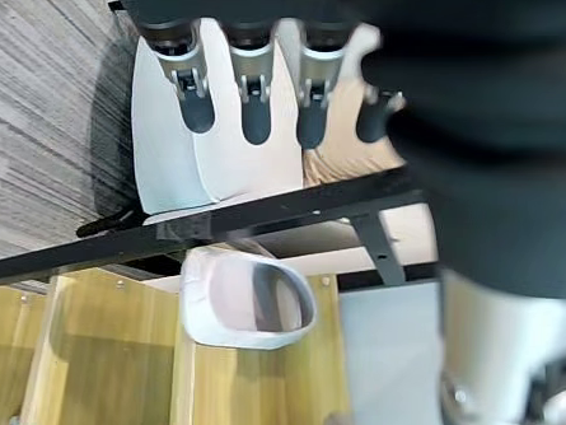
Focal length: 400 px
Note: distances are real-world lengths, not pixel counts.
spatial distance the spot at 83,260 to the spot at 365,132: 34.6 centimetres.
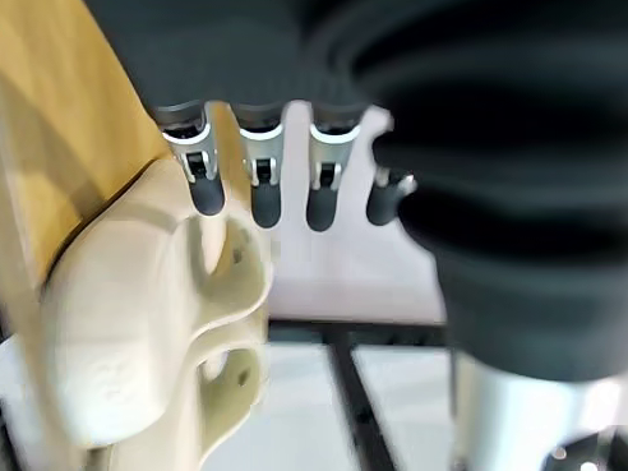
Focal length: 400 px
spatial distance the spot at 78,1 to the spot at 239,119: 9.1 centimetres.
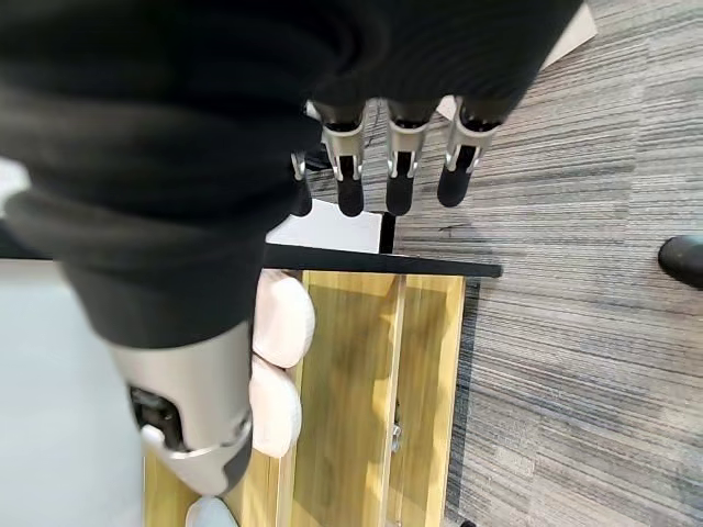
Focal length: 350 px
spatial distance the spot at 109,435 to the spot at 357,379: 36.1 centimetres.
